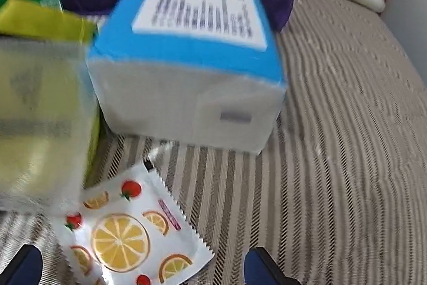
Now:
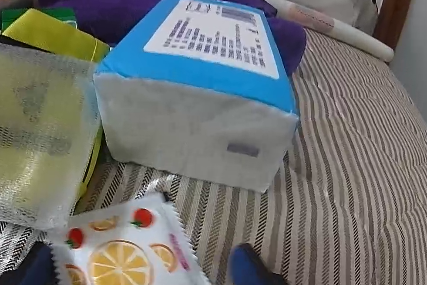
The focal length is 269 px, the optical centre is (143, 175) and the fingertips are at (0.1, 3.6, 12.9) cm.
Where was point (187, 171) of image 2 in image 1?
[184, 139]
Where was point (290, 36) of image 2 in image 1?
out of view
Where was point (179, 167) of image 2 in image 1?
[176, 135]
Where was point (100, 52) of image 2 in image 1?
[88, 31]
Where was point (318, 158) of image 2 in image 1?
[310, 116]
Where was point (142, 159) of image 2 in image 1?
[140, 131]
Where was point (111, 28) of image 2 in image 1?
out of view
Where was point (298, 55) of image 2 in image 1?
[286, 11]
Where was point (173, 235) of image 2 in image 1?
[162, 201]
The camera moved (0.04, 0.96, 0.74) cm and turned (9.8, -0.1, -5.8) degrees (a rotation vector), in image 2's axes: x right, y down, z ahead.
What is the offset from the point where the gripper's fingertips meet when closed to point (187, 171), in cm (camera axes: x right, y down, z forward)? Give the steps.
Match in image 1: (184, 139)
Lens distortion: small
With the camera's turn undone = (184, 139) rotated by (-9.8, 0.1, 5.8) degrees = (185, 189)
Disparity in y = 189 − 171 = 18 px
Pixels from centre = 189 − 175 = 14 px
Depth = (focal length × move down − pixels from centre × move ahead) / disparity = (269 × 0.96 − 14 × 0.74) / 18 = (258.24 − 10.36) / 18 = 247.88 / 18 = 13.8 cm
Right of the camera = (x − centre x) × depth / focal length = (187 − 143) × 13.8 / 269 = 2.3 cm
Down from the camera = (y − centre y) × depth / focal length = (171 − 175) × 13.8 / 269 = -0.2 cm
Offset = (right, down, depth) − fingertips = (2.3, -0.2, 13.8) − (0.1, 3.6, 12.9) = (2.2, -3.8, 0.9) cm
Between the fingers? no
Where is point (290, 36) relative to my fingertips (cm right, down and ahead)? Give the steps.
Match in image 1: out of view, so can't triangulate
Depth ≈ 18.8 cm
Right of the camera ≈ 13.0 cm
Down from the camera ≈ -12.2 cm
Offset = (right, down, depth) − fingertips = (13.0, -12.2, 18.8) − (0.1, 3.6, 12.9) = (12.9, -15.8, 5.9) cm
Between the fingers? no
